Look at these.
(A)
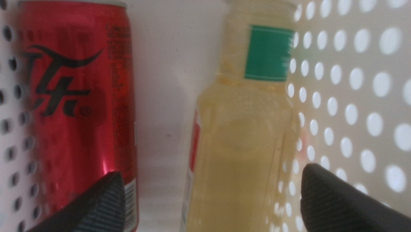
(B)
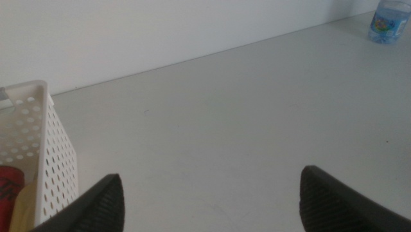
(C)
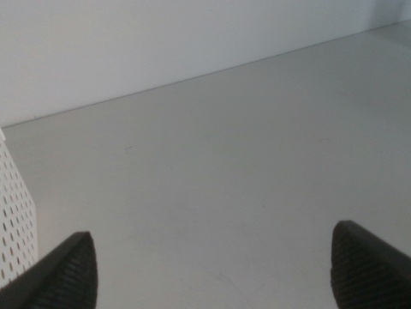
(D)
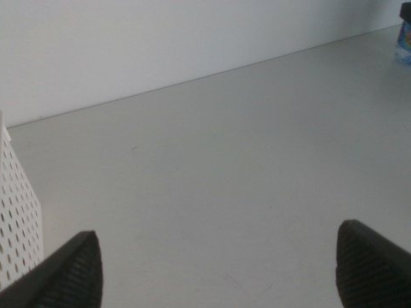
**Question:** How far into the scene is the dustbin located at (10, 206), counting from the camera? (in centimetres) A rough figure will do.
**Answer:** 36

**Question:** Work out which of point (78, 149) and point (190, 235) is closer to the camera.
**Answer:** point (190, 235)

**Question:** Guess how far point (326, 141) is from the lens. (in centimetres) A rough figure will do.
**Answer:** 54

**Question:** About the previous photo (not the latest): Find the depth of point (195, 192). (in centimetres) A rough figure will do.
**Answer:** 49

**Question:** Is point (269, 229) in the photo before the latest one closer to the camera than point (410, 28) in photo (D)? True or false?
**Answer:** true

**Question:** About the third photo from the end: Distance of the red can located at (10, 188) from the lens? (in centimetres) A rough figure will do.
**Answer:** 38

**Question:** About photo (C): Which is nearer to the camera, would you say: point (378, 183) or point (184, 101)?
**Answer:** point (378, 183)

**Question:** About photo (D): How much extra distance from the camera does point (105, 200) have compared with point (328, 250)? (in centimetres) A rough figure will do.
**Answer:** 7

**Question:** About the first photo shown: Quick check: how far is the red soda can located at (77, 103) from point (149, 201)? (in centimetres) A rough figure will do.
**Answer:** 10

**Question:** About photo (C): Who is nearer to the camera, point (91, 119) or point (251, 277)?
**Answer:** point (251, 277)

